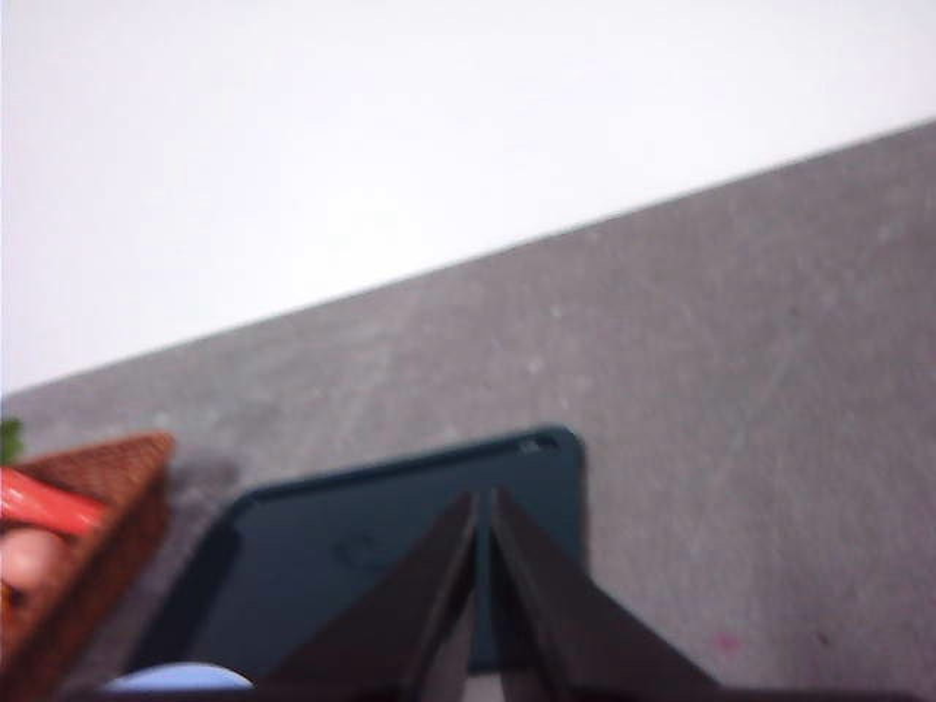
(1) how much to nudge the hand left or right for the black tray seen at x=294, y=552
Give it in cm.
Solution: left 11.7
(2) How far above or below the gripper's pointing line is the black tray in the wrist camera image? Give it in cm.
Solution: down 19.8
